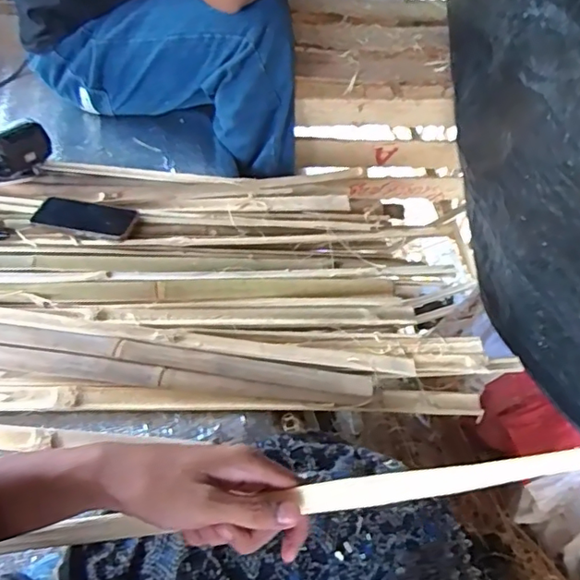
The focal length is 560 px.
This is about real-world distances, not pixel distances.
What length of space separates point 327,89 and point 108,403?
2.274 ft

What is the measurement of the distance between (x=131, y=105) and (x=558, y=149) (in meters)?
0.751

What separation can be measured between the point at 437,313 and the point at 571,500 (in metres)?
0.466

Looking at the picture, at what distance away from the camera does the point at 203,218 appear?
37.06 inches

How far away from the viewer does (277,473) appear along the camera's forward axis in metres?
0.409

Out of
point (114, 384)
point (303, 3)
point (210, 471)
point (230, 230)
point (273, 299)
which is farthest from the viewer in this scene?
point (303, 3)

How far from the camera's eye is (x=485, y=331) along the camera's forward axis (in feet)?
3.485

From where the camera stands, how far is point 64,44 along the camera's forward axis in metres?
0.982

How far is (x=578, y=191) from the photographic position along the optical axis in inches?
28.28

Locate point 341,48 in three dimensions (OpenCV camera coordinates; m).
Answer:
(0.102, -0.481, 1.115)

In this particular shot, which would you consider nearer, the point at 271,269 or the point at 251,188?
the point at 271,269

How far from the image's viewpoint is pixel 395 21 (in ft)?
3.989

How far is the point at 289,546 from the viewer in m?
0.394

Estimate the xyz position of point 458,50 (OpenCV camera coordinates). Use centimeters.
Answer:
(31.0, -44.1, 102.9)

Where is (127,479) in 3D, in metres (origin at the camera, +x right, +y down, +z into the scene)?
(-0.110, 0.129, 0.381)

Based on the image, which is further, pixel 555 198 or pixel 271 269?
pixel 271 269

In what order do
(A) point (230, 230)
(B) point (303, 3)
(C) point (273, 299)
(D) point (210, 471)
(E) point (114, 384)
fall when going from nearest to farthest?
(D) point (210, 471), (E) point (114, 384), (C) point (273, 299), (A) point (230, 230), (B) point (303, 3)

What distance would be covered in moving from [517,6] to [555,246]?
0.412 meters

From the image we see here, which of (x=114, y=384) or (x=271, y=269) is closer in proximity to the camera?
(x=114, y=384)

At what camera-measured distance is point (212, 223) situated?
938mm

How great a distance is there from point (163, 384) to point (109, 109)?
59.6 centimetres

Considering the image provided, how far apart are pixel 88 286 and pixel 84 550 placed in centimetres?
39.6

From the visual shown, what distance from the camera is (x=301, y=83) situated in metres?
1.060
